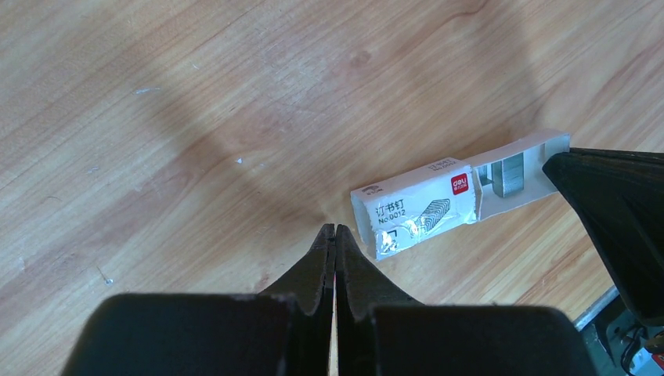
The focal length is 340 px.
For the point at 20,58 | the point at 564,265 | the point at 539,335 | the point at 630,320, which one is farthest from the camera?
the point at 630,320

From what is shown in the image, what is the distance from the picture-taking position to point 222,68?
0.122 meters

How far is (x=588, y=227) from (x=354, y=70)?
0.130 meters

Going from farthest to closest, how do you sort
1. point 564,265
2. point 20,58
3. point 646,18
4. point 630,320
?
point 630,320 > point 564,265 > point 646,18 > point 20,58

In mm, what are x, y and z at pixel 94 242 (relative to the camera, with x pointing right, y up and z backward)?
(-91, -19, -124)

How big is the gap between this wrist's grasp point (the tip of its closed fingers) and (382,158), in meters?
0.040

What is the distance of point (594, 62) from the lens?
18.5 cm

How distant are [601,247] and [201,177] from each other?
0.578 feet

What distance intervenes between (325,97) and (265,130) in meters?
0.028

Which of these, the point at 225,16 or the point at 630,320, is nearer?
the point at 225,16

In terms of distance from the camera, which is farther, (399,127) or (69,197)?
(399,127)

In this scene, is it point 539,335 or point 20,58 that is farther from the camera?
point 20,58

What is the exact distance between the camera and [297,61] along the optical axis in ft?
0.426

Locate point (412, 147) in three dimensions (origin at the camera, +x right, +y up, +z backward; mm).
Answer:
(35, 21, -160)

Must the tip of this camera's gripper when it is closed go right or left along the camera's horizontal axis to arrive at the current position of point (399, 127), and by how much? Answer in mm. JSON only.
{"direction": "right", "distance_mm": 29}

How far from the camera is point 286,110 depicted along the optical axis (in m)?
0.134

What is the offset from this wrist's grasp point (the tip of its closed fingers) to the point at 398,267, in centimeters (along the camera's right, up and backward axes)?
(3.3, -2.3, -3.2)

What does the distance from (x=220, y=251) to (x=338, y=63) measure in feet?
0.302

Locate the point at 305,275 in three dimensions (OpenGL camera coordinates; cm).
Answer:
(-0.9, -2.2, -9.0)

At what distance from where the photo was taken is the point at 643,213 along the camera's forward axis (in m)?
0.133

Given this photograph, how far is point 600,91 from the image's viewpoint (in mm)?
194

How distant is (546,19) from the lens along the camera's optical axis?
16.5 centimetres

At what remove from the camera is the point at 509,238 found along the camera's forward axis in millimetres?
206

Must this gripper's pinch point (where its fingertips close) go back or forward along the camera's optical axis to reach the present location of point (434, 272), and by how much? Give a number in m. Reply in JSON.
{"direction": "forward", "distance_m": 0.042}

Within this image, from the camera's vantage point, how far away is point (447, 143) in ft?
0.548

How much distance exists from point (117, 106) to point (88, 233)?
0.048 m

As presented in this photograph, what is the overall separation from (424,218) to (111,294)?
133 mm
